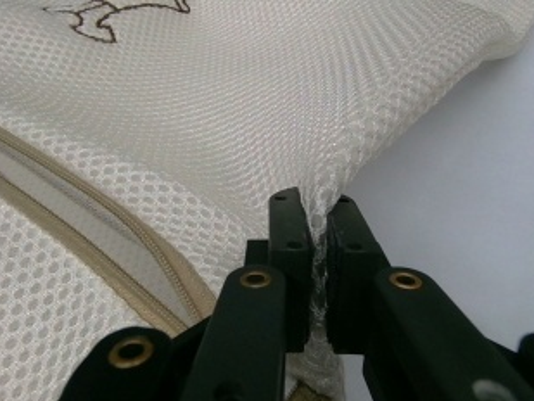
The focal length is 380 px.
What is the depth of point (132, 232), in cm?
11.0
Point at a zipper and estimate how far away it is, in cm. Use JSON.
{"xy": [83, 234], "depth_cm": 11.4}
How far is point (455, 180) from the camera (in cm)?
17.5
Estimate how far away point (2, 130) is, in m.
0.137
